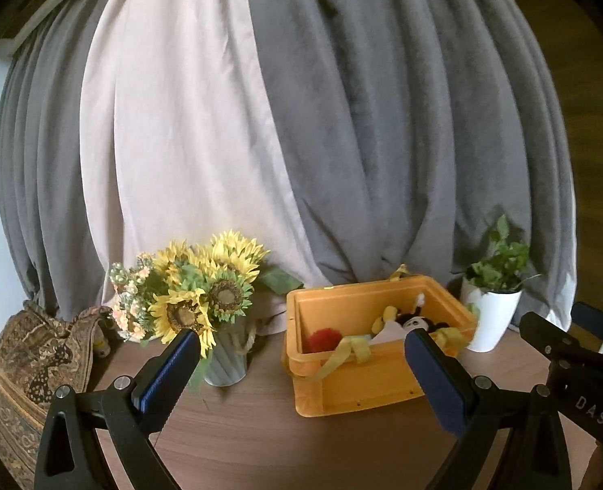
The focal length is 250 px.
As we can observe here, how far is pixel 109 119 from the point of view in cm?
37.2

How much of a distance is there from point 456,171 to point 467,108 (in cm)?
15.2

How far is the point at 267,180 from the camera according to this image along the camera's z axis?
44.9 cm

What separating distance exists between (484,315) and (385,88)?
0.47 metres

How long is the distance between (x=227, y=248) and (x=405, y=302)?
1.161 ft

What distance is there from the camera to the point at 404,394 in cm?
33.0

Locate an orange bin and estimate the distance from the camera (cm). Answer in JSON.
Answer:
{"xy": [366, 385], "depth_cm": 32.1}

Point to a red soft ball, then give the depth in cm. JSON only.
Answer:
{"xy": [326, 338], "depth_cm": 43.1}

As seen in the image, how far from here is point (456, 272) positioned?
0.56m

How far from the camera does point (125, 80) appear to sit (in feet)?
1.11

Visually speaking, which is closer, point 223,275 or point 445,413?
point 445,413

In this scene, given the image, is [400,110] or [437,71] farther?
[400,110]

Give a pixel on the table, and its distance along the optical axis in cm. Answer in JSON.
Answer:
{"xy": [265, 438], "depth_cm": 29.1}

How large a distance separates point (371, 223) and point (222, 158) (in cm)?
30.6

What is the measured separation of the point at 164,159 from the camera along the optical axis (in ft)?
1.32

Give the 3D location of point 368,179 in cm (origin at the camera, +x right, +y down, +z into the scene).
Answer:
(12.6, -12.5, 44.7)

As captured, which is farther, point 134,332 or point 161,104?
point 161,104

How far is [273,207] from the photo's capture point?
1.490 ft

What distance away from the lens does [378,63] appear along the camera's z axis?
36.0 cm

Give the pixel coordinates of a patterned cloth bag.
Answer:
[30, 369]

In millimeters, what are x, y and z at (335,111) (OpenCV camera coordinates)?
(57, -228, 378)

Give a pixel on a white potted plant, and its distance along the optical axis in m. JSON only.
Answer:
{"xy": [490, 320], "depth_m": 0.359}
